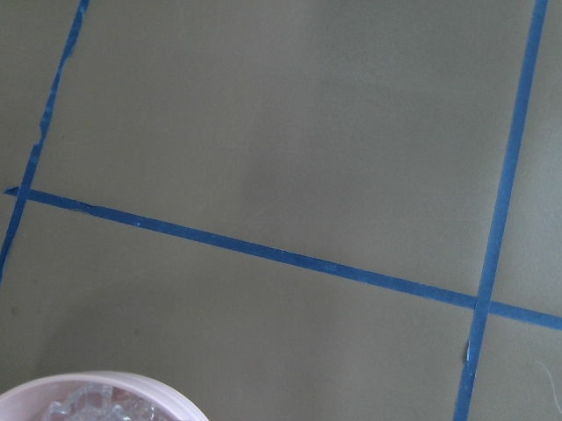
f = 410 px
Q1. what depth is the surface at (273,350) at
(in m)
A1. The surface at (273,350) sits about 0.326 meters away.

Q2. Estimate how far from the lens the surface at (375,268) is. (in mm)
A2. It's 325 millimeters away.

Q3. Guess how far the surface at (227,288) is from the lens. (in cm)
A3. 33.5 centimeters, roughly.

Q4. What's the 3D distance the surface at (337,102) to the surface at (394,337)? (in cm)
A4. Around 19.7 centimeters, point to point.

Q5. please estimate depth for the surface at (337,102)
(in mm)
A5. It's roughly 344 millimeters from the lens.

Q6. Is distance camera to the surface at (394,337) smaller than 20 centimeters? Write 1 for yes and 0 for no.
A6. 0

